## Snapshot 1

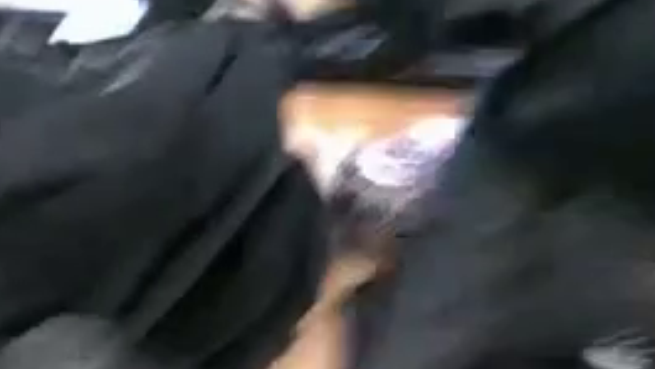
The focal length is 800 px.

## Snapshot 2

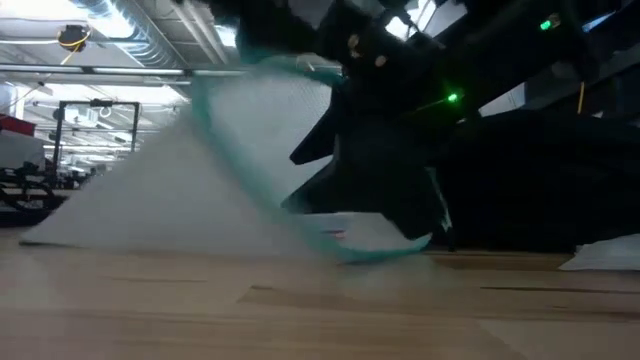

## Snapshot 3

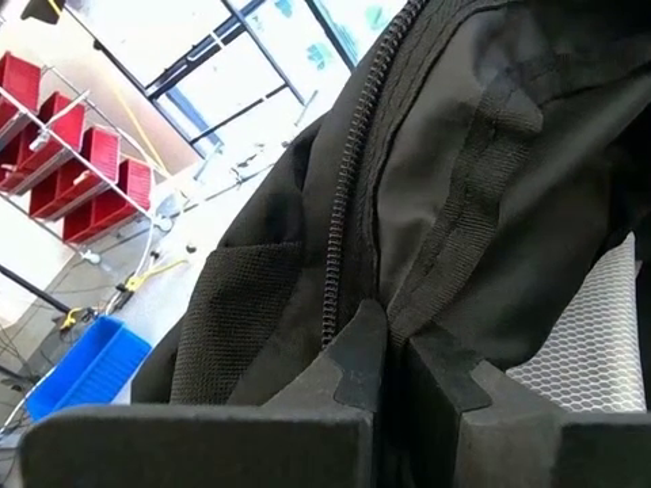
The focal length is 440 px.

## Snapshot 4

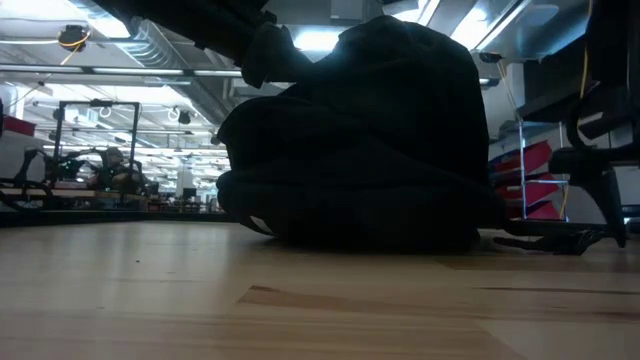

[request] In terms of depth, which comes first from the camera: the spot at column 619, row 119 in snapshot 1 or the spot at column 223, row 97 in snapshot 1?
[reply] The spot at column 619, row 119 in snapshot 1
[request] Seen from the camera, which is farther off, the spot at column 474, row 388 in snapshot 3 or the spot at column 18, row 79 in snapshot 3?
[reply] The spot at column 18, row 79 in snapshot 3
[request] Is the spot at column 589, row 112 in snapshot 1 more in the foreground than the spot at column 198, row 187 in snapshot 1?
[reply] Yes
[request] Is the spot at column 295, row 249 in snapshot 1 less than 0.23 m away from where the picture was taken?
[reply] No
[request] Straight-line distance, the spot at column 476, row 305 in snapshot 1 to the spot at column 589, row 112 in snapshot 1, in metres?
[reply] 0.048 m
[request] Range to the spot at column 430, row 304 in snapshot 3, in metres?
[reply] 0.103 m
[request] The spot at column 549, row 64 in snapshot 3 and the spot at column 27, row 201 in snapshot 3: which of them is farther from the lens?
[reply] The spot at column 27, row 201 in snapshot 3
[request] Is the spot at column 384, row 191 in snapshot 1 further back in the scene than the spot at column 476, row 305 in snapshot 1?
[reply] Yes
